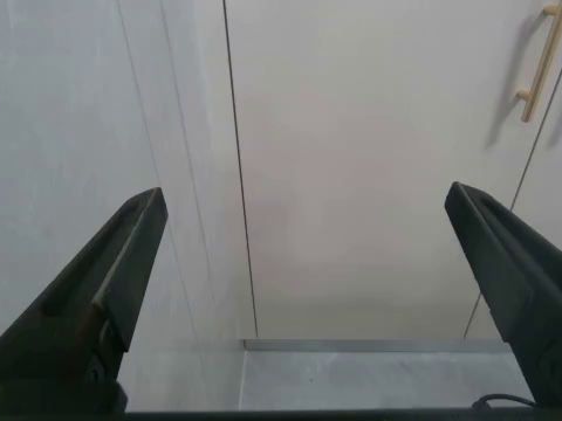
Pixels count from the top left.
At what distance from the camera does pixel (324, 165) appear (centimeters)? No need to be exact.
63 cm
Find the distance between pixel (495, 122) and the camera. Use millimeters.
596 mm
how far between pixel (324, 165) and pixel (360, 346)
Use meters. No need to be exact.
0.46 m
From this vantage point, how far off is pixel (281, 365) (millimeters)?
813 mm
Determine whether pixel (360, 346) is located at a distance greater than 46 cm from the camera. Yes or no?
Yes
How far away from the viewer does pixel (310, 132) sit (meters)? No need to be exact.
0.59 m
